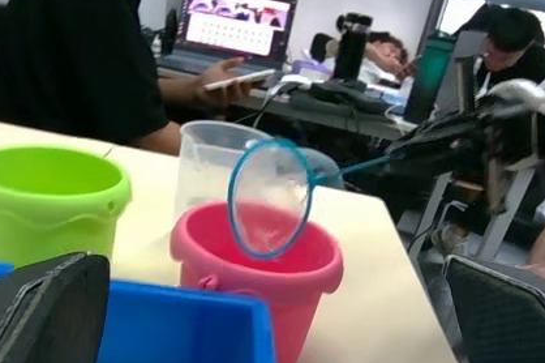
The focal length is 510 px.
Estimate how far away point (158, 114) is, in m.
0.934
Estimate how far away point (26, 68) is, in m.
0.871
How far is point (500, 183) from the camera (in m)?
0.366
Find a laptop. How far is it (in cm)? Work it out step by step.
Position in the image: (226, 26)
Edge pixels: (177, 24), (286, 43)
Size in the image = sqrt((286 - 177)^2 + (43 - 24)^2) = 111 px
Actual size ≈ 31.8 cm
Distance = focal length * actual size / size in the image = 510 * 31.8 / 111 = 146.1 cm
